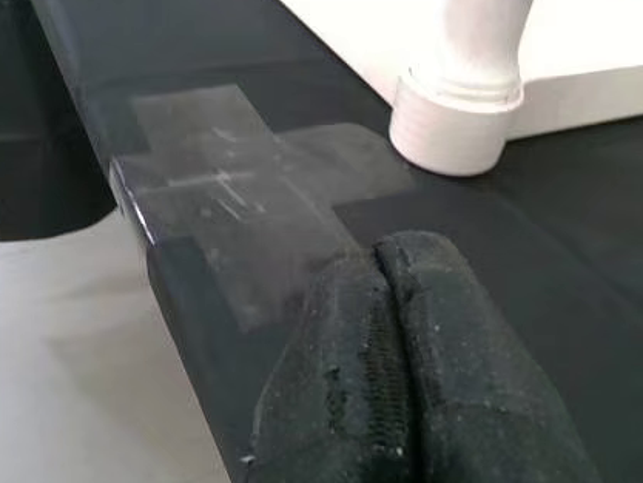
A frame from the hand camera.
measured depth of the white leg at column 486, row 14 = 22 cm.
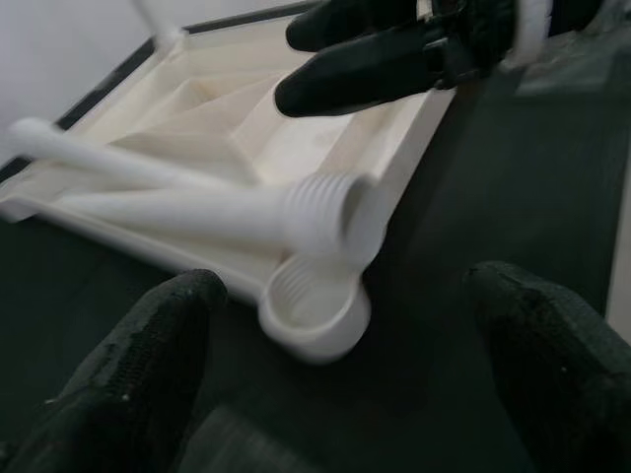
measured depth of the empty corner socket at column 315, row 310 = 21 cm.
